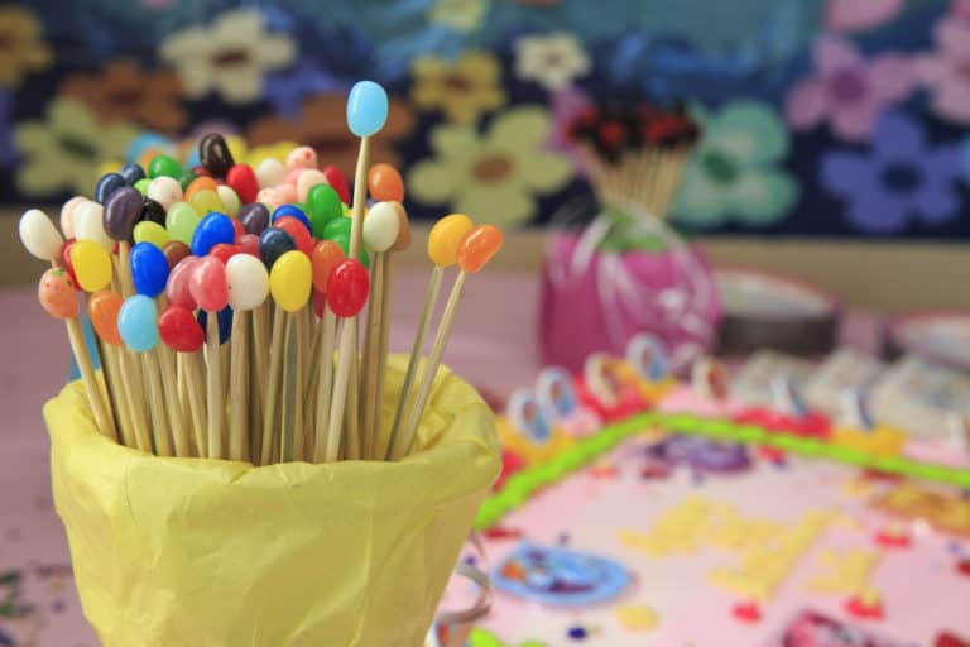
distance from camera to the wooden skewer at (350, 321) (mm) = 504
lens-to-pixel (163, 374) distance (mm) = 502
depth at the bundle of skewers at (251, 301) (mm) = 476
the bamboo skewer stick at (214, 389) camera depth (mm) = 496
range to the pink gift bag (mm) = 1082
